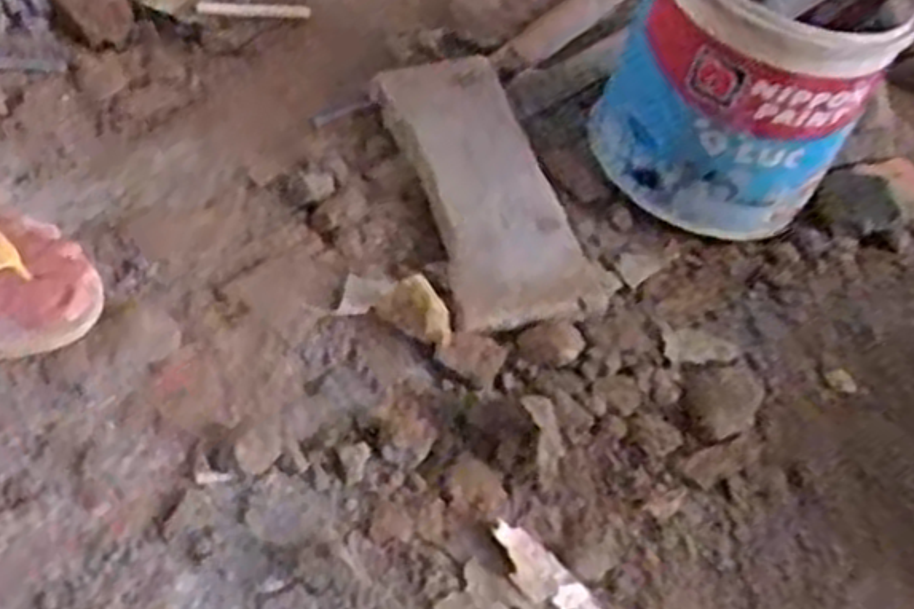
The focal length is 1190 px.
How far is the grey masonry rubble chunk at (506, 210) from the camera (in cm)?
88.8
